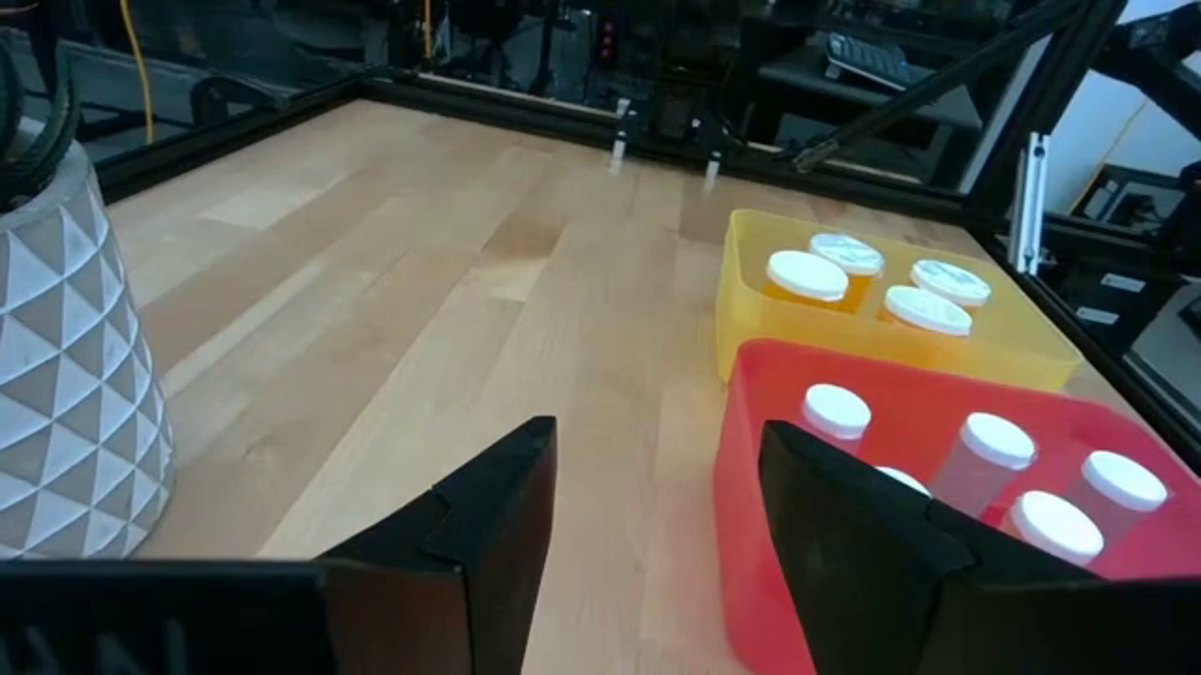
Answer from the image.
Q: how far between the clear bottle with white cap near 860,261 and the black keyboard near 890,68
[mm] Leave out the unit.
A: 848
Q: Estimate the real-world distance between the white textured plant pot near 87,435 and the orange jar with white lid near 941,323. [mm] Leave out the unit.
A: 356
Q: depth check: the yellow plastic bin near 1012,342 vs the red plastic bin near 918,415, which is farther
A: yellow plastic bin
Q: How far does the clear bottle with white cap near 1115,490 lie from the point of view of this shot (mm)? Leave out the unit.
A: 234
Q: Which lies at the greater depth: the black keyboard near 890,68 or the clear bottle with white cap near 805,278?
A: black keyboard
